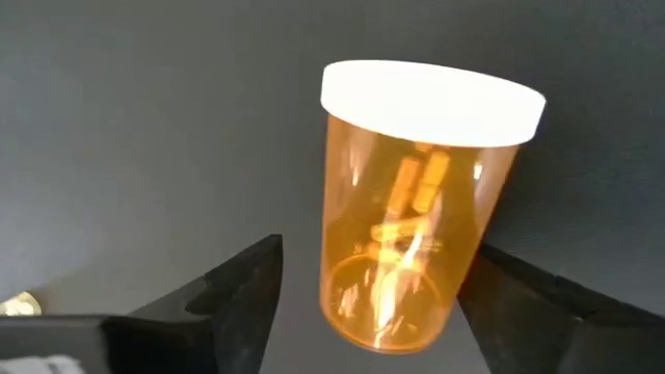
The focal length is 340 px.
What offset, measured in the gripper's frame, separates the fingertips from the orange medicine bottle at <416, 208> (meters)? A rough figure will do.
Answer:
right: 0.01 m, then up: 0.03 m, then back: 0.03 m
